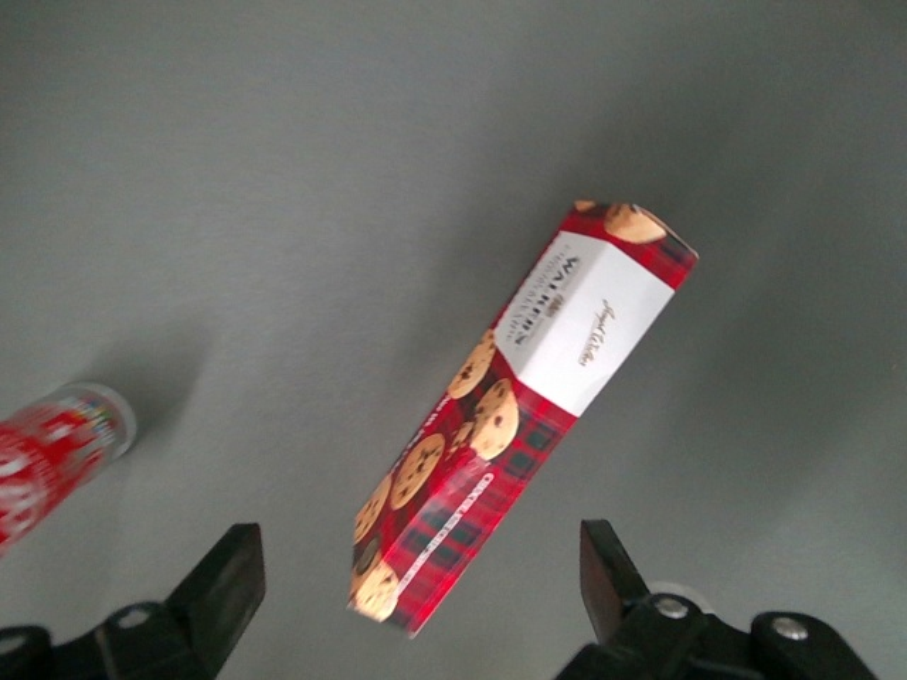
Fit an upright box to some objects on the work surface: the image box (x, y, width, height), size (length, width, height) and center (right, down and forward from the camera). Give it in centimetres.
red cookie box: [350, 201, 347, 435], [22.5, 4.5, 8.8], [2.2, 3.4, 28.8] cm

